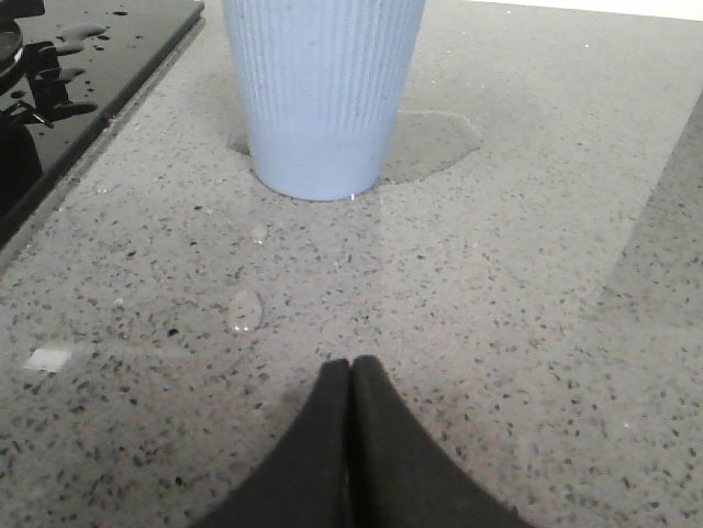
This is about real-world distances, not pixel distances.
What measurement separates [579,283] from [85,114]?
23.3 cm

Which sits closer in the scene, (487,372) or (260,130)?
(487,372)

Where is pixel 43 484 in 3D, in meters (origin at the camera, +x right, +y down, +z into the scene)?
(-0.072, 0.055, 0.128)

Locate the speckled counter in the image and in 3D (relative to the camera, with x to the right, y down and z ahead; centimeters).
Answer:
[527, 331], at (6.1, 2.7, 18.5)

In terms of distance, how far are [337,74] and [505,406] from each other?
12.1 centimetres

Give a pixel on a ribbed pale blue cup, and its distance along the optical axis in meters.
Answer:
[321,94], 0.192 meters

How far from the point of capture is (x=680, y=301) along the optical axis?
20.6cm

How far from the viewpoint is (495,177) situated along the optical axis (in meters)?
0.261

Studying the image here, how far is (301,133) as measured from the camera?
0.671ft

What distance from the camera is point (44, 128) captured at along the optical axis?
246 millimetres

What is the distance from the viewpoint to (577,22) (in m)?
0.493

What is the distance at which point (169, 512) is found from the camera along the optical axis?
127 millimetres

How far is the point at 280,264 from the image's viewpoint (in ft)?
0.647

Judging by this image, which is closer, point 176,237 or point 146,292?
point 146,292

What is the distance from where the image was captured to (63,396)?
14.7 cm

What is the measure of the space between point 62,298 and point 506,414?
0.141 meters

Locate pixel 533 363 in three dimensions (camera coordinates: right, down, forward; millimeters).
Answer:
(59, 36, 174)

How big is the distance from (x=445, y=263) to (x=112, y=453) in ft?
0.421

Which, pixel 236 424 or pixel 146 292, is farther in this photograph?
pixel 146 292
